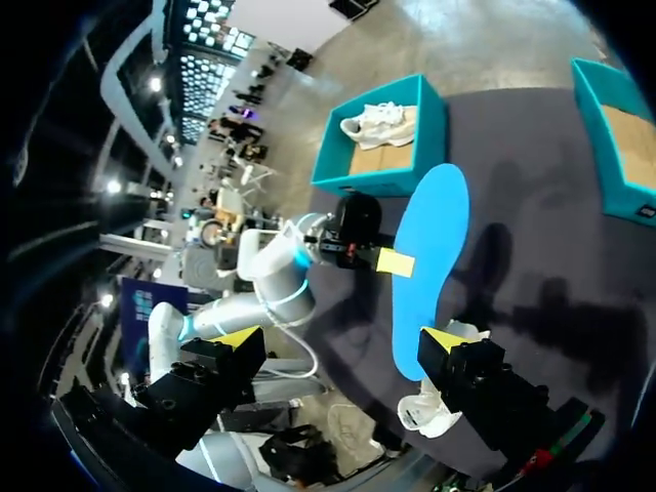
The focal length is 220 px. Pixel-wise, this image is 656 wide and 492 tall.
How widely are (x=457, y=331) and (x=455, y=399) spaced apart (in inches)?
11.55

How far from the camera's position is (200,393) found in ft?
0.16

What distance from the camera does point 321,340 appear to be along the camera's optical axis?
2.385 feet

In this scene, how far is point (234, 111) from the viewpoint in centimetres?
489.6

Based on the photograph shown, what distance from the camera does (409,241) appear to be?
23.2 centimetres

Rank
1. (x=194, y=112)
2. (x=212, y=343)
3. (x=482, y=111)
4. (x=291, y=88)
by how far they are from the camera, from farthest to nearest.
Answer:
(x=194, y=112)
(x=291, y=88)
(x=482, y=111)
(x=212, y=343)

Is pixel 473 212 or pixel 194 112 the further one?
pixel 194 112

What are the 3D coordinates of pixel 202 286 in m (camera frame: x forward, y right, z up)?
(2.590, -1.996, -0.491)

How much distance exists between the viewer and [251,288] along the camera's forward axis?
10.172 ft

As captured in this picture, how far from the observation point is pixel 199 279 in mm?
2546

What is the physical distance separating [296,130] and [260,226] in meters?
1.71

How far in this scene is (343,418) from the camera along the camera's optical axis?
1522 millimetres

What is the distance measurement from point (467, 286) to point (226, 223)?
284.3 centimetres

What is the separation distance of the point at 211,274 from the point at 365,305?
9.236ft

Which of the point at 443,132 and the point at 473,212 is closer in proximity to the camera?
the point at 473,212

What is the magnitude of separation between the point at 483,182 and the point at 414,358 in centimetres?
39.8

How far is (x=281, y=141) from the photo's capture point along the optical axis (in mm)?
3627

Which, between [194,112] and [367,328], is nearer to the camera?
[367,328]

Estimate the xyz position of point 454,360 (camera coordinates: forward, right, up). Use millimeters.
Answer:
(71, 46, -44)

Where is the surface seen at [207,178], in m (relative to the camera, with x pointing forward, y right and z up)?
(5.233, -3.993, 2.170)

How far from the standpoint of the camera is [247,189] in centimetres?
405.3

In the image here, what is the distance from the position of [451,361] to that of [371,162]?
66.9 centimetres

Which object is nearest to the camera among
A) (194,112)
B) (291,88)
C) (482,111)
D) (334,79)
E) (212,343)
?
(212,343)
